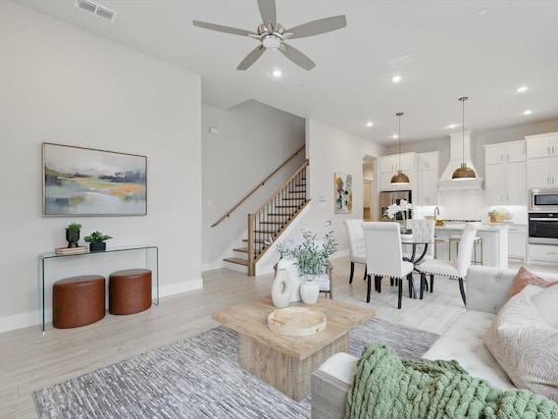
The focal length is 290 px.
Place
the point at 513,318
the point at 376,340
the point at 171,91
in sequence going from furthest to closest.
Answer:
the point at 171,91
the point at 376,340
the point at 513,318

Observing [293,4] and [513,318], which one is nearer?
[513,318]

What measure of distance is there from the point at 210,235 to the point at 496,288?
16.5ft

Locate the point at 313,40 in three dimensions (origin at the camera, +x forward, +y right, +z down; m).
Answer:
(3.50, 0.42, -2.04)

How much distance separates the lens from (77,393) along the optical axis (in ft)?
6.53

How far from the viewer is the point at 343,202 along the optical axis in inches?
294

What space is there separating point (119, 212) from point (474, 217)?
7.93 m

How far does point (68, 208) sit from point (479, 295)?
13.5 ft

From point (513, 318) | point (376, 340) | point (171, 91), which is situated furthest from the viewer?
point (171, 91)

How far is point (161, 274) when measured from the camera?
13.4ft

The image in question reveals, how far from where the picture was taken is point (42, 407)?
187 cm

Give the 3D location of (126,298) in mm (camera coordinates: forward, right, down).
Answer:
(3428, -1753, 1027)

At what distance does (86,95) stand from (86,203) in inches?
49.5

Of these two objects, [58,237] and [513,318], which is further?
[58,237]

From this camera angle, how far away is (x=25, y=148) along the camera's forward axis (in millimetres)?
3131

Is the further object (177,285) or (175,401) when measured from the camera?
(177,285)

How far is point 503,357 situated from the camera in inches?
47.7

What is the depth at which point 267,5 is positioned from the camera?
7.46ft

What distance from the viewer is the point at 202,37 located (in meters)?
3.51

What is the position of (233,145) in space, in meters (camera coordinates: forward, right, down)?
(6.51, -0.99, -1.42)

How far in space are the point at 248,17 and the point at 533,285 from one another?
3445 millimetres

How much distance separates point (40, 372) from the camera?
228cm

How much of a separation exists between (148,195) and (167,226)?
1.61ft
